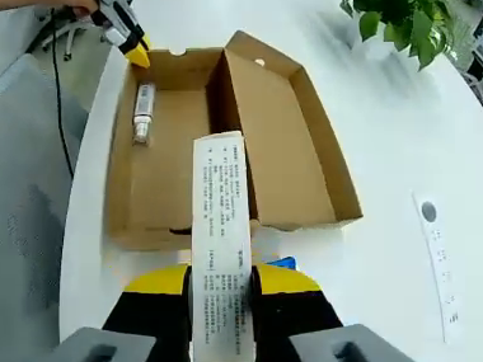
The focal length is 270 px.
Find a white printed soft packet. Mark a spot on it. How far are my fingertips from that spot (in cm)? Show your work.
Where the fingertips would meet: at (244, 258), depth ≈ 12.8 cm
White printed soft packet: at (221, 230), depth ≈ 11.9 cm
Ahead = object depth - fingertip depth = 11.9 - 12.8 = -0.9 cm
Right of the fingertips ≈ -1.2 cm
Down from the fingertips ≈ -1.8 cm
Distance = √(ahead² + right² + down²) = √((-0.9)² + (-1.2)² + (-1.8)²) = 2.3 cm
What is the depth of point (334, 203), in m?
0.354
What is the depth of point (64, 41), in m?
1.767
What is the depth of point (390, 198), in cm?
38.5
